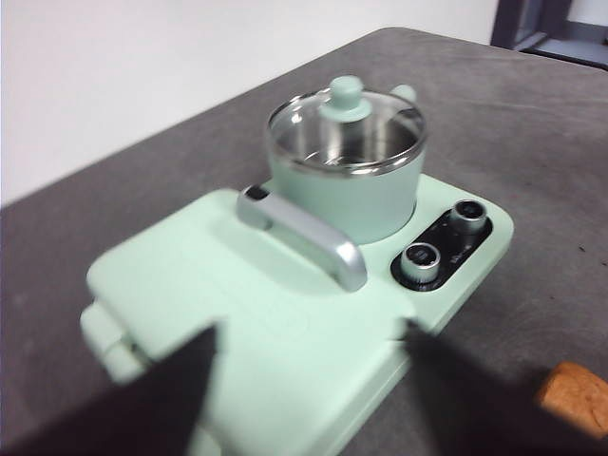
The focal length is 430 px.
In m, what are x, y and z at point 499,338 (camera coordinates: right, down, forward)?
(0.174, 0.102, 0.401)

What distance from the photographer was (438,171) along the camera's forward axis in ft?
1.99

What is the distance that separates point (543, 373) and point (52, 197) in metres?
0.65

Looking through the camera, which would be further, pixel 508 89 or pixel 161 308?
pixel 508 89

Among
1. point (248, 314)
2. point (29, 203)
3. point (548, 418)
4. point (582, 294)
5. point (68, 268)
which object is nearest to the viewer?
point (548, 418)

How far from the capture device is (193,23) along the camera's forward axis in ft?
2.31

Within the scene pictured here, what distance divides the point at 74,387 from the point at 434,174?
490 millimetres

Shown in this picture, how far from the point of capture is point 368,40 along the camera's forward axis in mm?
993

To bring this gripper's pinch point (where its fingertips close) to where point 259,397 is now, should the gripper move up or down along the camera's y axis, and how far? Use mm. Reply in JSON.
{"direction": "down", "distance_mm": 81}

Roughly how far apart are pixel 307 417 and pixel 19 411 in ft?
0.92

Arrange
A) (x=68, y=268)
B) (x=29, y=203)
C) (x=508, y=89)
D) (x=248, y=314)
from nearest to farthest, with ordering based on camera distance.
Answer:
(x=248, y=314) → (x=68, y=268) → (x=29, y=203) → (x=508, y=89)

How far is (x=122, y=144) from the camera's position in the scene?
70.4cm

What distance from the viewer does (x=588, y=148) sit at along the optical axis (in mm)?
621

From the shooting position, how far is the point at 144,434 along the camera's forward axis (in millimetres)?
77

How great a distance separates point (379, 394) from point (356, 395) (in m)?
0.04

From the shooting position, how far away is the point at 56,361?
41.6cm

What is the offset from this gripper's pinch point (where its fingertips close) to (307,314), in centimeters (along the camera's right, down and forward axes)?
(-0.4, 3.6, 20.4)

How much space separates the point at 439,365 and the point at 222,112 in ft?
2.46

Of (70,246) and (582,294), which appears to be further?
(70,246)

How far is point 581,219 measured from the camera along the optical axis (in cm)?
51.3

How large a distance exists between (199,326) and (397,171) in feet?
0.69

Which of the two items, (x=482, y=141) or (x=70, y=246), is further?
(x=482, y=141)

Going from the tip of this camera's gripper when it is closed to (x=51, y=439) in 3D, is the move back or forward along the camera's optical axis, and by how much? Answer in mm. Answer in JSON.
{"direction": "back", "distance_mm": 53}

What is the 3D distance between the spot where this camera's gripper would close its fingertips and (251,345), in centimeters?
20.1

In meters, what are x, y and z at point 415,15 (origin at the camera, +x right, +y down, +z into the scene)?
(0.271, -0.552, 1.125)

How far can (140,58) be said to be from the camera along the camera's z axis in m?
0.67

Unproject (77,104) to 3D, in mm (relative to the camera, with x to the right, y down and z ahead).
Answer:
(-338, -180, 628)
